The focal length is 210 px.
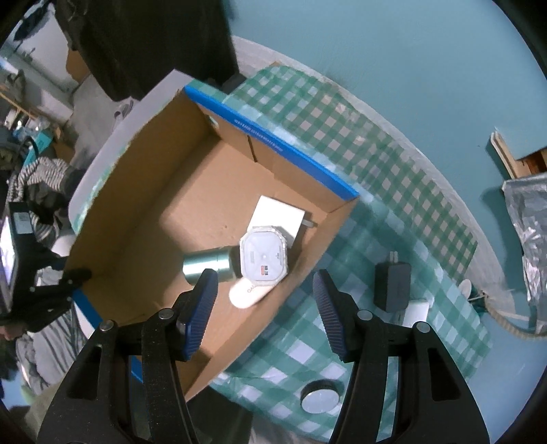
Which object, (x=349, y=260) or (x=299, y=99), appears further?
(x=299, y=99)

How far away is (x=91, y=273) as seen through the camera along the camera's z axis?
0.706 feet

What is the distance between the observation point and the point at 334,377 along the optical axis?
0.789ft

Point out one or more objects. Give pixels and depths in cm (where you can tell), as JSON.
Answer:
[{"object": "can", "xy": [206, 259], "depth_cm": 23.1}, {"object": "small white block", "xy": [415, 313], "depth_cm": 22.1}, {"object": "flat white box", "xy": [278, 214], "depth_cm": 24.3}, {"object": "black plug adapter", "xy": [391, 284], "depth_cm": 22.0}, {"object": "oval case", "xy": [248, 292], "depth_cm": 23.7}, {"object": "cloth", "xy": [375, 192]}]

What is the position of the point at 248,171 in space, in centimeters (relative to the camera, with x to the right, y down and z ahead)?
(-2.3, -6.8, 28.1)

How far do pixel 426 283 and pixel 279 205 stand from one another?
263mm

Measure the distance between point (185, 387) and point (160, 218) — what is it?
23.6 cm

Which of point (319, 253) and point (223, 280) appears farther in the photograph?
point (223, 280)

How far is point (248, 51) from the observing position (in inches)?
27.76

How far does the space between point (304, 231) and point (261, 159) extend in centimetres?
10.6

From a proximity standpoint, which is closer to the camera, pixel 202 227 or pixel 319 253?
pixel 319 253

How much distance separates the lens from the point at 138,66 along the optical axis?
1.538 feet

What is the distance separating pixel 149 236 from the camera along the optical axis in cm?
27.8

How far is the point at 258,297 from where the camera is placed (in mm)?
236

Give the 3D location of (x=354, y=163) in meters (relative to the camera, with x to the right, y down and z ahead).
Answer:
(0.278, -0.183, 0.604)

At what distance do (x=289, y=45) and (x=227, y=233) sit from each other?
712mm

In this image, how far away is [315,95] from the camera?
2.084 feet

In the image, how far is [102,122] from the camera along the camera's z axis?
1.097 meters
